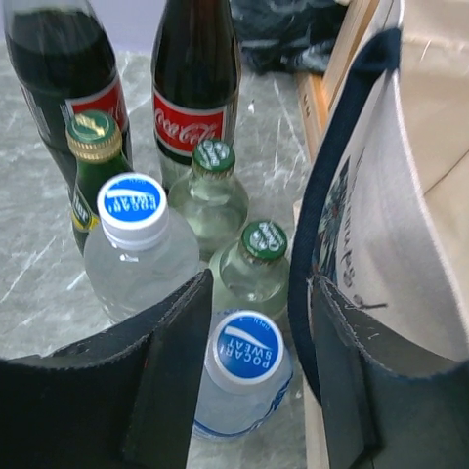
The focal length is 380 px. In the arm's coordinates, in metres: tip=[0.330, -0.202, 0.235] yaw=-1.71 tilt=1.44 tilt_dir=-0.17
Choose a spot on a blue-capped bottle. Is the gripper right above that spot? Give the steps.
Blue-capped bottle: pixel (247, 357)
Going straight down, the gripper lands at: (210, 386)
Gap right in the picture ~ -0.002 m
Gap up in the picture ~ -0.026 m (as if seen from straight overhead; perspective puts the point's pixel above the landing spot)
Picture right, in the arm's axes = (cos(yaw), sin(yaw)) = (cos(-1.71), sin(-1.71)) = (-0.139, -0.990)
Picture up, in the arm's axes = (-sin(yaw), cos(yaw)) = (0.990, -0.139)
Move = gap right * picture right + gap up * picture up = -0.002 * (-0.139, -0.990) + (-0.026) * (0.990, -0.139) = (-0.025, 0.006) m
New position = tip + move = (0.330, -0.202) + (-0.025, 0.006) = (0.305, -0.196) m
Distance to move = sqrt((-0.025)**2 + 0.006**2) = 0.026 m
Lined up (within 0.02 m)? 0.026 >= 0.02, so no
